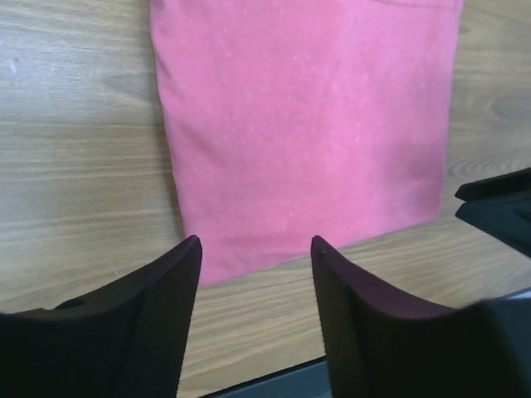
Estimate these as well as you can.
Prompt: Is the gripper currently to the right of the cloth at (x=304, y=107), so that it must move left? Yes or no?
Response: no

Prompt: Ignoring left-right and up-down, how far ahead of the fingers along the gripper's pointing direction is the cloth at (x=304, y=107)? Tell me briefly.
Response: Something like 131 millimetres.

